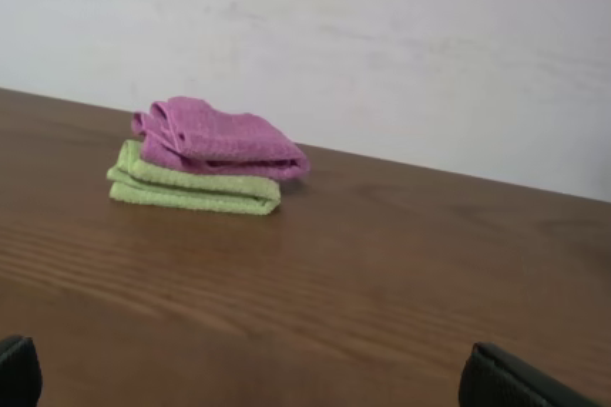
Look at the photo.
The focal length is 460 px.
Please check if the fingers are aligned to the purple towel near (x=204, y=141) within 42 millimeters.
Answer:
No
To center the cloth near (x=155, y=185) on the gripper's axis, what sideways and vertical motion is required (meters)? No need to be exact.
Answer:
It's 0.09 meters left and 0.11 meters down.
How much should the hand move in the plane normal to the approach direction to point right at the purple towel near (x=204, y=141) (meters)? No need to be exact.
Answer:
Shift 0.04 meters left and 0.07 meters down.
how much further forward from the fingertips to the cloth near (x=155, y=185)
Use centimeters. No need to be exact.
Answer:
33 centimeters in the pointing direction.
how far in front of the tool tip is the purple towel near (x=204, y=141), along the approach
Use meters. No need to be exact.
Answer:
0.33 meters.
